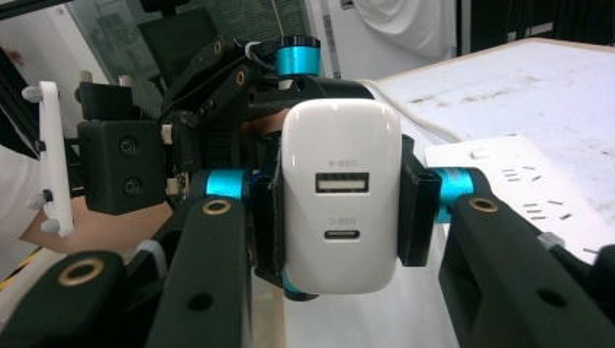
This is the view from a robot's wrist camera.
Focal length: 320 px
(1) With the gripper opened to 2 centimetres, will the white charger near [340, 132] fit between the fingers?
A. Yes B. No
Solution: B. No
